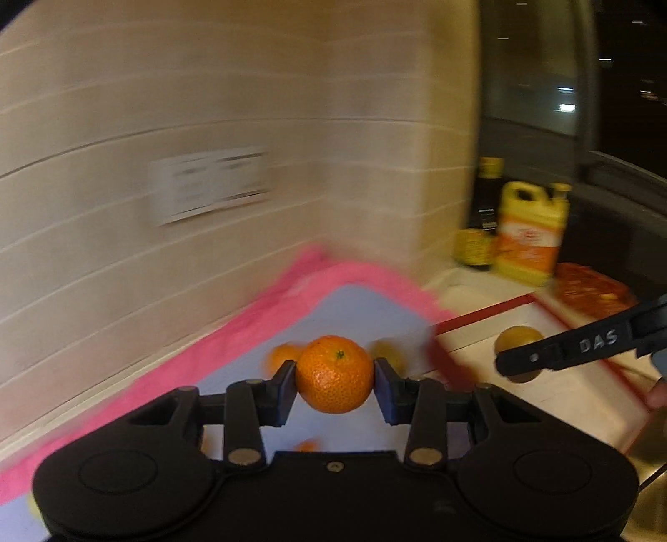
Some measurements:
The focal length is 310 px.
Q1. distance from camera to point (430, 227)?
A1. Around 55.2 centimetres.

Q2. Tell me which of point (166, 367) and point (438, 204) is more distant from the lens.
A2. Point (438, 204).

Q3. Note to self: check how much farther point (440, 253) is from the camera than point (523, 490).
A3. Around 58.7 centimetres.

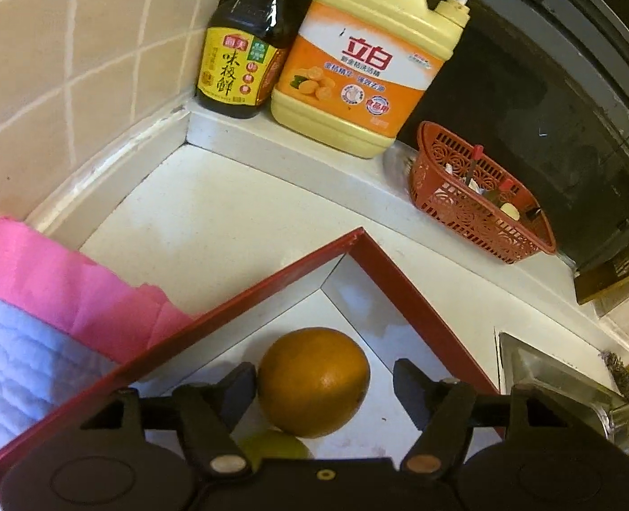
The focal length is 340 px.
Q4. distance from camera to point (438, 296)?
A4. Around 34.5 centimetres.

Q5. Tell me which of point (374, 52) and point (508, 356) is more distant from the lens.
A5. Point (508, 356).

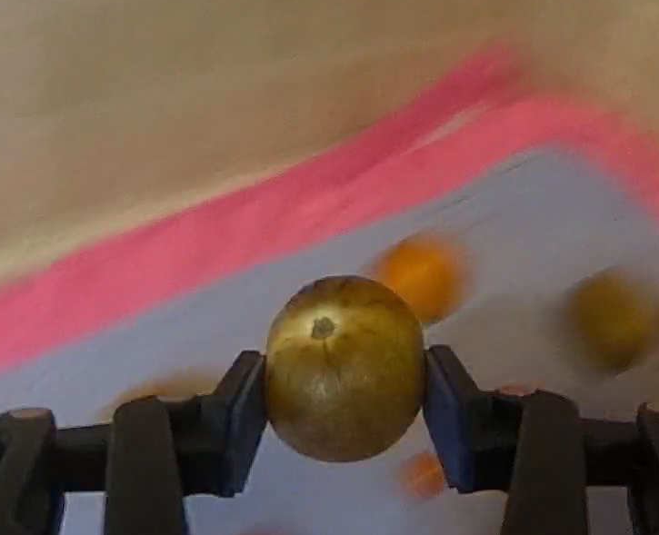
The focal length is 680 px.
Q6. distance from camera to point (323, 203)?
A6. Around 46.7 centimetres.

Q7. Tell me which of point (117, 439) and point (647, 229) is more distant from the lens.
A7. Point (647, 229).

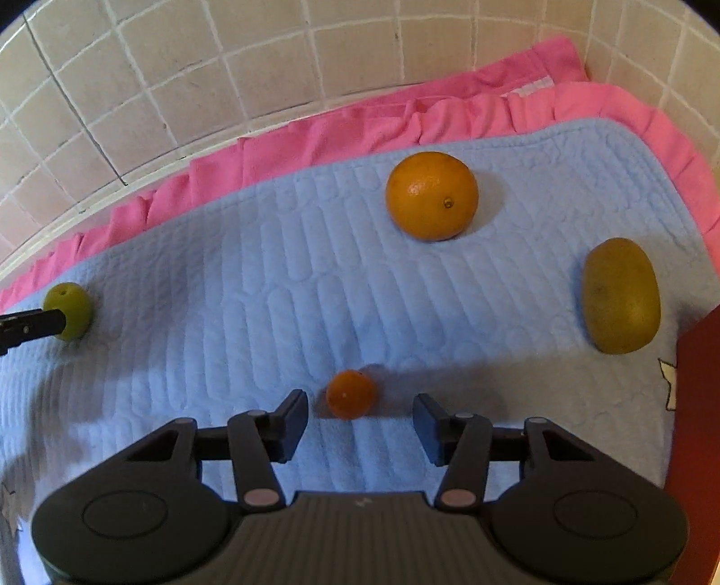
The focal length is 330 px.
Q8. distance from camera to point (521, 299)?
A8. Around 18.4 centimetres.

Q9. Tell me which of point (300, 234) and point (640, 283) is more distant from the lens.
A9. Point (300, 234).

